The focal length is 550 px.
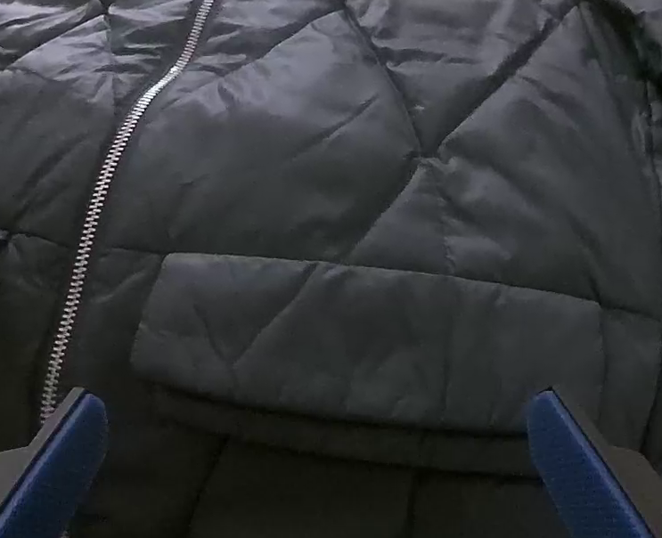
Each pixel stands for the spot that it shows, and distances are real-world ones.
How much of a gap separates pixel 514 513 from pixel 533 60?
0.582 feet

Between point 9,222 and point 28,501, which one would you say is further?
point 9,222

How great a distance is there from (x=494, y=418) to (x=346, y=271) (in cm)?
6.2

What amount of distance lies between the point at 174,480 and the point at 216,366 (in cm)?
4.4

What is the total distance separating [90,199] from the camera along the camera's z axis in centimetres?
19.3

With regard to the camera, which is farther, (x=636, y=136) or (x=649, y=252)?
(x=636, y=136)

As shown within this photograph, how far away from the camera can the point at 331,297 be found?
0.540 feet

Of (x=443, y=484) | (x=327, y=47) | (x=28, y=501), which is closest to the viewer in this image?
(x=28, y=501)

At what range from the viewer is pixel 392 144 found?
0.190 meters

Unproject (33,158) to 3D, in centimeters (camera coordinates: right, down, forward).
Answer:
(-12.1, -4.5, 19.8)

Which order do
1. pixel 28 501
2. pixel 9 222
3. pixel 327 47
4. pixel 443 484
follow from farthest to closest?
pixel 327 47, pixel 9 222, pixel 443 484, pixel 28 501

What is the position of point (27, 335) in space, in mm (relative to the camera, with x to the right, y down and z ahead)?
(-109, 25, 176)

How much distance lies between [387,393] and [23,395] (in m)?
0.128

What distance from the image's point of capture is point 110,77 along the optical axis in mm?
221

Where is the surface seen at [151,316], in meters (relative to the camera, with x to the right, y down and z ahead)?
(-0.056, 0.015, 0.164)

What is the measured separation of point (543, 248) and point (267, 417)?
3.96 inches

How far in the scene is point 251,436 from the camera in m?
0.159

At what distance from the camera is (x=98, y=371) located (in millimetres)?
171

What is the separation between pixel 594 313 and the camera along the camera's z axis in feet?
0.510

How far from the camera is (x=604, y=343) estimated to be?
0.153m

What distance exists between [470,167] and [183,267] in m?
0.103

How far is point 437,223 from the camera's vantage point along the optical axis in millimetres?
174
